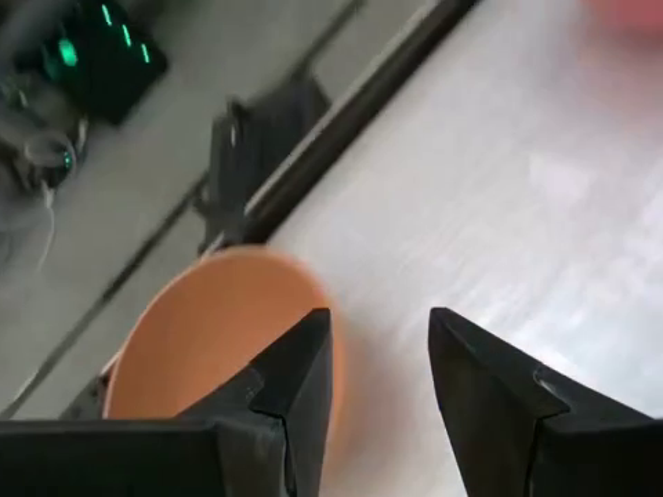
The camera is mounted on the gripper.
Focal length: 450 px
<question>how far away is the surface at (x=381, y=133) from the camera in this shot
(in metres)</question>
<answer>About 0.373 m.</answer>
<question>Please report the distance between the lens and the surface at (x=568, y=76). (in metres)</question>
<answer>About 0.321 m.</answer>
<question>Compute the norm of the vector from the surface at (x=239, y=47) to the surface at (x=381, y=133). (in metres)</question>
<answer>About 2.025 m.</answer>
<question>For this image, determine the depth of the surface at (x=239, y=47). (in metres)</question>
<answer>About 2.141 m.</answer>
<question>The surface at (x=185, y=369) — depth in metres?</question>
<answer>About 0.297 m.</answer>
<question>depth from camera for the surface at (x=91, y=309)
(in metres)</question>
<answer>About 1.784 m.</answer>
<question>What's the depth of the surface at (x=578, y=111) in this frame in metres?</question>
<answer>About 0.304 m.</answer>
<question>Tell me how far into the scene the surface at (x=408, y=390) sits, measured from the camera. (in metres)</question>
<answer>About 0.259 m.</answer>
